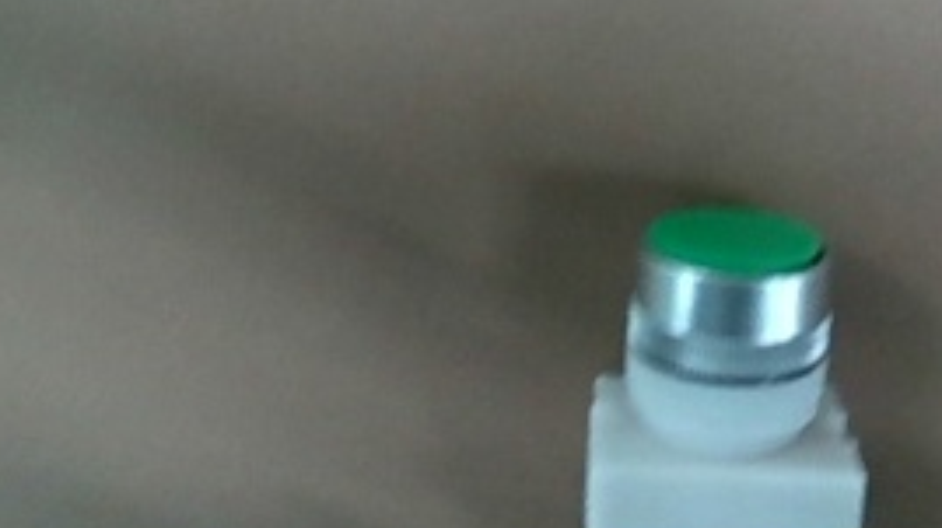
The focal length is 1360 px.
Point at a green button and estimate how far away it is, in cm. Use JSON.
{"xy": [719, 239], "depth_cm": 18.7}
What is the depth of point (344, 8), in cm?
18.9
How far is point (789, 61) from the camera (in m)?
0.193
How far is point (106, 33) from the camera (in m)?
0.188
